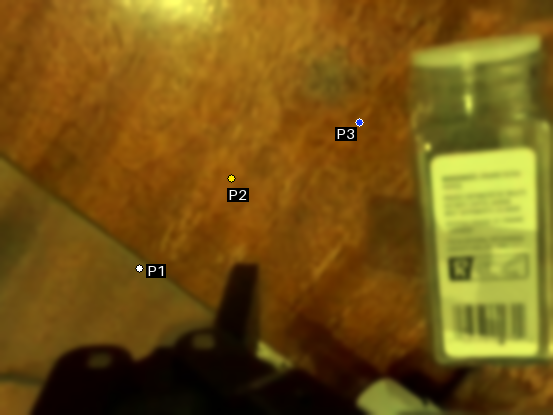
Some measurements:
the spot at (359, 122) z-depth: 22.0 centimetres
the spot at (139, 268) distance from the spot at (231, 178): 6.0 centimetres
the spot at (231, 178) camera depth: 23.6 centimetres
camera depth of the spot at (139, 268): 25.7 centimetres
